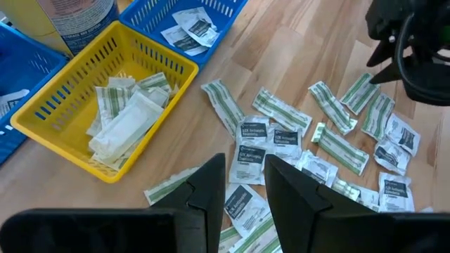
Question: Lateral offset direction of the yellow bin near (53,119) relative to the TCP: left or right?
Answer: left

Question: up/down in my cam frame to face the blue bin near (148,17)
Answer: up

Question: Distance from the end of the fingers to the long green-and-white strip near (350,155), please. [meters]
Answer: 0.27 m

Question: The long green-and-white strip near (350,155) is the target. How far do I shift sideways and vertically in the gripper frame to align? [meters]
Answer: 0.16 m right, then 0.09 m down

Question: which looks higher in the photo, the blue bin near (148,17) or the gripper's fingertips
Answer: the blue bin near (148,17)

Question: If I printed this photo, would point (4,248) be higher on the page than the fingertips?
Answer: no

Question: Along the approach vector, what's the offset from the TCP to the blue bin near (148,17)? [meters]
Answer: 0.24 m

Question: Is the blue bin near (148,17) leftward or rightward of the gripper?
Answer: left

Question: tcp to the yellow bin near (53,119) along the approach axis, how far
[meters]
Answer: 0.13 m

